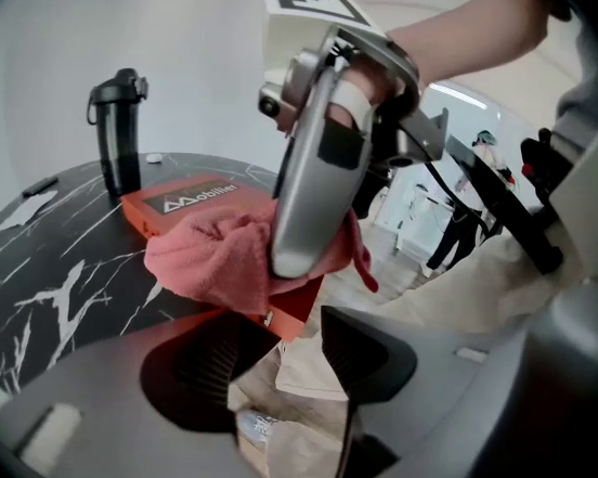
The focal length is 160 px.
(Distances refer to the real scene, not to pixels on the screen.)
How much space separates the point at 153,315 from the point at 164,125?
825 mm

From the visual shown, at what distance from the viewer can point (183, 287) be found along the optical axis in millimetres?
73

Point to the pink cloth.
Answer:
(222, 259)

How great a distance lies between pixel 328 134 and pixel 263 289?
0.091m

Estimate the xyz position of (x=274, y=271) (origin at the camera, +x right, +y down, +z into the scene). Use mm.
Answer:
(-14, 20, 96)

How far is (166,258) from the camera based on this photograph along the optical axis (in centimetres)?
7.1

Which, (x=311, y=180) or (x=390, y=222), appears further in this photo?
(x=390, y=222)

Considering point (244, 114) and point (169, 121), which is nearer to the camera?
point (169, 121)

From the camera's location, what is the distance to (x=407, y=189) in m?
2.012

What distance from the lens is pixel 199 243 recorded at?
0.239 ft

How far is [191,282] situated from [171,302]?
0.062 meters

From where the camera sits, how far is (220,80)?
1.751 feet

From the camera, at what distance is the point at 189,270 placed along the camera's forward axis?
0.072 meters

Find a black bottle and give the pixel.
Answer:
(116, 146)

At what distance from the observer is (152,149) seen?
49.0cm

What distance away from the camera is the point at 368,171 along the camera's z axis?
13.8cm

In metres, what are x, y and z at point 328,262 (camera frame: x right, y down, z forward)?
(0.021, 0.017, 0.115)

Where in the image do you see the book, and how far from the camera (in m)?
(190, 202), 0.169 m

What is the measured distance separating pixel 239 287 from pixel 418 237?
2.687 metres

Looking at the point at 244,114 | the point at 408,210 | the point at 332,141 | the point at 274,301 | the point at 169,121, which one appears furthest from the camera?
the point at 408,210
